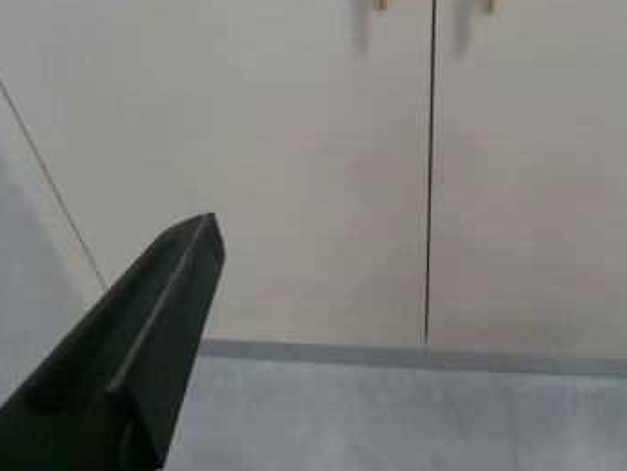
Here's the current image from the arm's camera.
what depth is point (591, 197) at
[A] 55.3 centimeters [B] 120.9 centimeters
A
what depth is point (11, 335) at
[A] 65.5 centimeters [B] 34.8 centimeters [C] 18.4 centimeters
A
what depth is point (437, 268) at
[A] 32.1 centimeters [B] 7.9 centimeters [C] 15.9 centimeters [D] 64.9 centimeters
D
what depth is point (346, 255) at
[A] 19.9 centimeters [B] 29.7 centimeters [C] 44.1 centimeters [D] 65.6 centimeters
D
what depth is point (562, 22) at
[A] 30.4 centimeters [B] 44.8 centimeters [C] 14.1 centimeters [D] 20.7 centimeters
B
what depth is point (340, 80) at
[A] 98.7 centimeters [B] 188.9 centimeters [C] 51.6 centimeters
C
